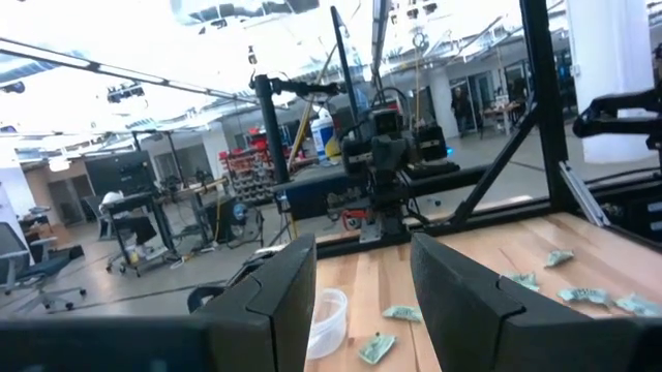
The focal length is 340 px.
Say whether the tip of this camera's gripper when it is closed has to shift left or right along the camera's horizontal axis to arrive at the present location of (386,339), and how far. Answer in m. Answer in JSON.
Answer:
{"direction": "right", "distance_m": 0.044}

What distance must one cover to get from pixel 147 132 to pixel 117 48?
3.423 ft

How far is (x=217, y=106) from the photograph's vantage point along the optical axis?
4.085 m

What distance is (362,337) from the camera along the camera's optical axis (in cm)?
36.4

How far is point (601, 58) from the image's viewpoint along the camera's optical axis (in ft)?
7.847

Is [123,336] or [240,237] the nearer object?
[123,336]

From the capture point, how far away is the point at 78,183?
398.7 centimetres

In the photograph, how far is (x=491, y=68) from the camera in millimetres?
3810

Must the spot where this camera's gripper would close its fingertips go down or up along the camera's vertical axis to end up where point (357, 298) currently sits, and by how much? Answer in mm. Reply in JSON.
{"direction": "down", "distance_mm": 126}

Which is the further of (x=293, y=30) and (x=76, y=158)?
(x=76, y=158)

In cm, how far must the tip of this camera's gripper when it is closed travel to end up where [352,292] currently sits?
37.2

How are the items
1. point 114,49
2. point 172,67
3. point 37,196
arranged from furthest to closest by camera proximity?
point 37,196 → point 172,67 → point 114,49

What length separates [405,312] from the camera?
1.260ft

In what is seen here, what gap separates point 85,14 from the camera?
2806mm

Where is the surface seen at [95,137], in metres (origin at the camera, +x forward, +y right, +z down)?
(3.951, -2.839, -0.614)

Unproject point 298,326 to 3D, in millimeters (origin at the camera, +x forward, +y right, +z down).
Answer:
(77, -8, 32)

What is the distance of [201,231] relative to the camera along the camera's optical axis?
3468 millimetres

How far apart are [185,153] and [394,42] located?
109.11 inches

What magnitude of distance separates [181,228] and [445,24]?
12.174 ft

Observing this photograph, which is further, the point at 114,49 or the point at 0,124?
the point at 0,124

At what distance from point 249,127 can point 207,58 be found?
879 mm

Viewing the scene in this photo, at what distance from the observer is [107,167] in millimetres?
3330

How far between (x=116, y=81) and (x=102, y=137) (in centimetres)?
70.0

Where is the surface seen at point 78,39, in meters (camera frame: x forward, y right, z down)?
(2.934, -2.267, -1.327)

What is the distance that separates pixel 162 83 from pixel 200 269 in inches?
83.53

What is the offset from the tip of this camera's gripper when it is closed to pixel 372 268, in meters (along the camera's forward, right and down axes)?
(0.407, 0.050, 0.102)

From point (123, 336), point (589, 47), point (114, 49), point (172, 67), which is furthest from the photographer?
point (172, 67)
